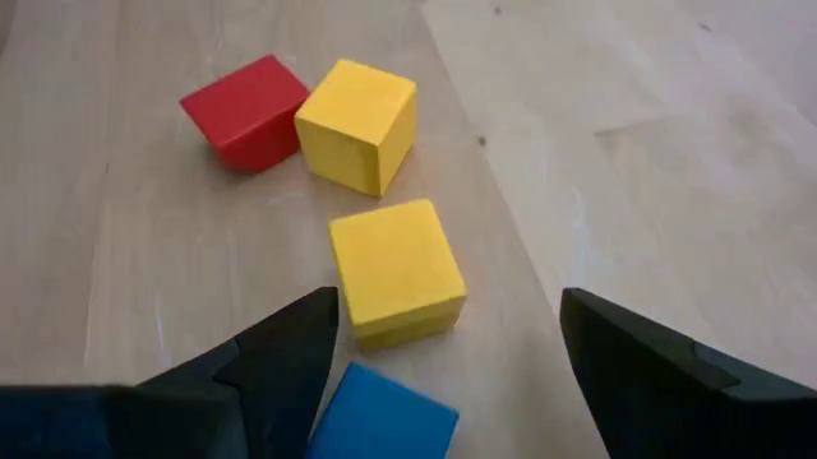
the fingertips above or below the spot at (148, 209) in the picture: Below.
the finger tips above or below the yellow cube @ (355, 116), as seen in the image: Below.
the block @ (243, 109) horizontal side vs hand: Left.
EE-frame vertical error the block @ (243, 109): Up 0.046m.
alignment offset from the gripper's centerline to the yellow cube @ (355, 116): Left 0.027m, then up 0.044m.
